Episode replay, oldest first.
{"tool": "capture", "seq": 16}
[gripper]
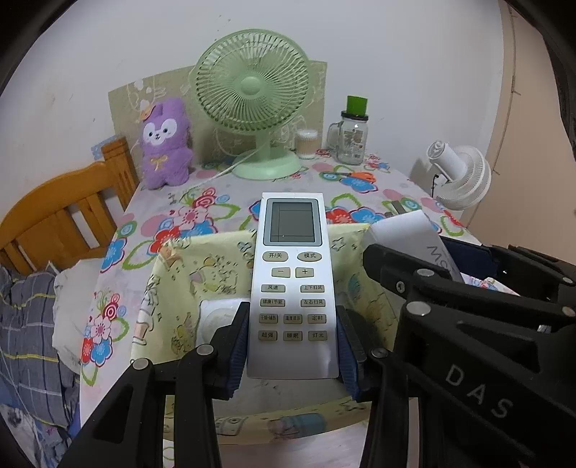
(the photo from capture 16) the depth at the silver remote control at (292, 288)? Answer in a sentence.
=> I'd say 11.5 cm.
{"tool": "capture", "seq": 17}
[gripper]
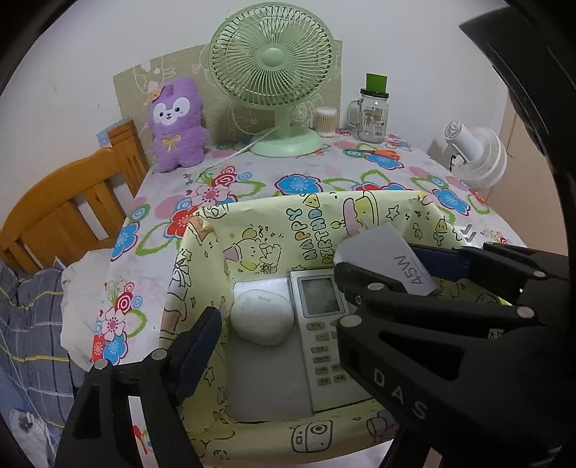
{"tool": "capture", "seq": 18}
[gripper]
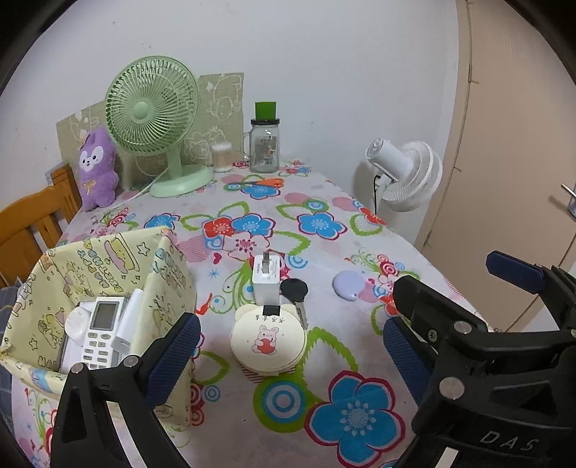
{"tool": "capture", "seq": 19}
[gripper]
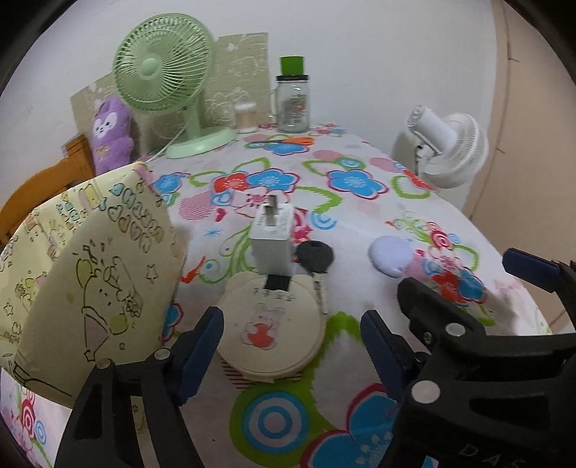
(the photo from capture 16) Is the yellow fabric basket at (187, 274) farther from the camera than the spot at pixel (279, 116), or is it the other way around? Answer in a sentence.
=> That would be the spot at pixel (279, 116).
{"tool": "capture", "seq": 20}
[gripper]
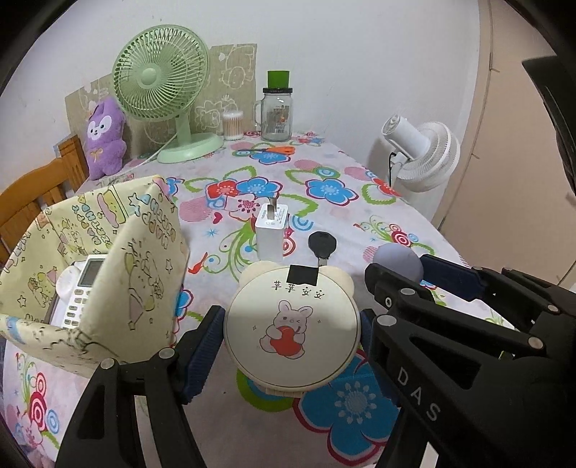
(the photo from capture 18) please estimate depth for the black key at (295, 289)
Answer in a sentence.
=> Its depth is about 25.1 cm.
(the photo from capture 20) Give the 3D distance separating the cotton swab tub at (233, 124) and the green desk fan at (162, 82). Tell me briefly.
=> 24.4 cm or so.
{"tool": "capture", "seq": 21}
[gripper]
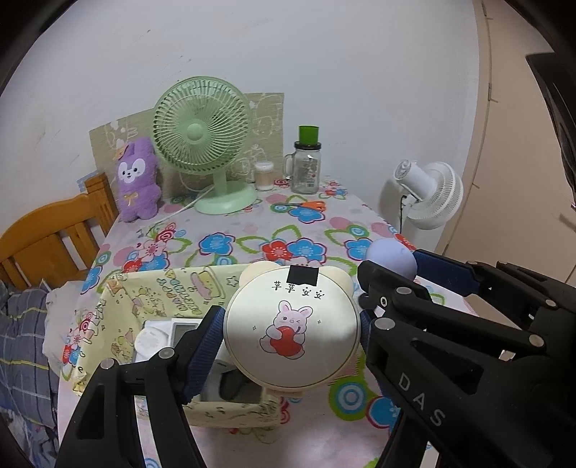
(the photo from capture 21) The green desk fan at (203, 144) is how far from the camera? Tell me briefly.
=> Estimated at 37.1 cm.
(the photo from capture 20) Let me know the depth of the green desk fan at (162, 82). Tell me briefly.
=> Estimated at 26.5 cm.
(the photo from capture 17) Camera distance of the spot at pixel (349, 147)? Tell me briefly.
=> Roughly 47.0 cm.
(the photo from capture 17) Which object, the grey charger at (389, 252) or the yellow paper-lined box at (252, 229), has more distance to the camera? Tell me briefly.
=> The yellow paper-lined box, I'd say.
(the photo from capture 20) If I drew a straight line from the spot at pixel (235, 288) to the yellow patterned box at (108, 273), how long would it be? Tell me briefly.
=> Best guess: 12.5 cm.
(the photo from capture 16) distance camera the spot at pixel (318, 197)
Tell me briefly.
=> 15.2 cm.
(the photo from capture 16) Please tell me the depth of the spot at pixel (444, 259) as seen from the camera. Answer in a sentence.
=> The depth is 10.7 cm.
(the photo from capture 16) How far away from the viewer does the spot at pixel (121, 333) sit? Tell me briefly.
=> Somewhere near 20.5 cm.
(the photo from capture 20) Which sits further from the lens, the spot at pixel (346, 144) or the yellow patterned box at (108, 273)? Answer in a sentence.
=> I'd go with the spot at pixel (346, 144).
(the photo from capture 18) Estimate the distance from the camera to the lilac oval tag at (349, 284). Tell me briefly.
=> About 25.7 cm from the camera.
